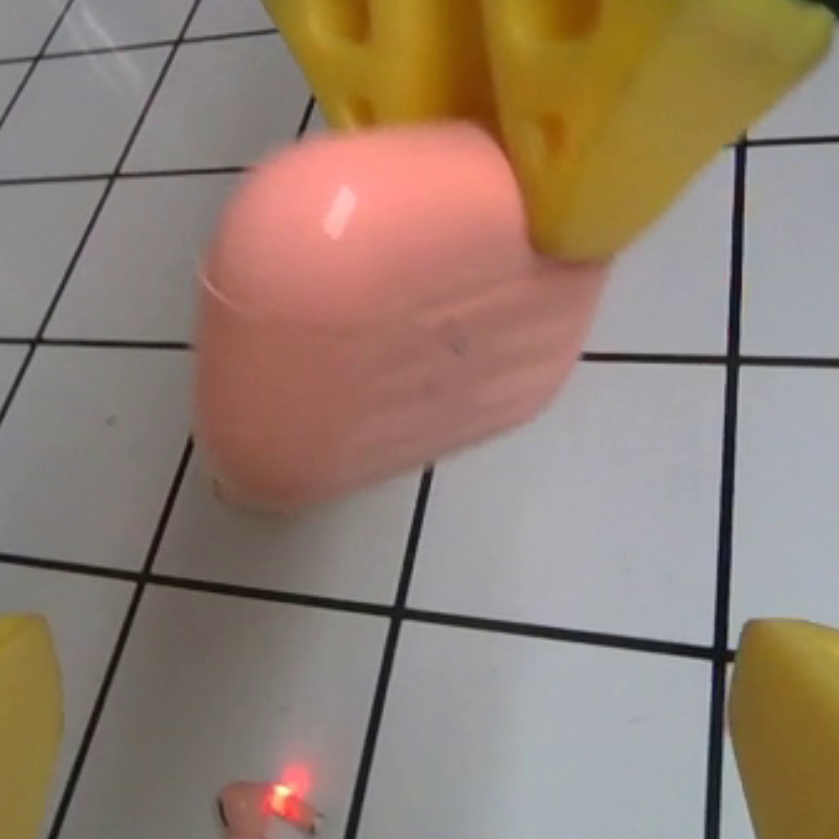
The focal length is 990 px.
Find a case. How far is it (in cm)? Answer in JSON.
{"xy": [372, 329], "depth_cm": 9.9}
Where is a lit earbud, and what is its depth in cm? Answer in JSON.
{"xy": [262, 810], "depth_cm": 29.5}
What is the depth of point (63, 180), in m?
0.514
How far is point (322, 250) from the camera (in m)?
0.094
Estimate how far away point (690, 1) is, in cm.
8.9
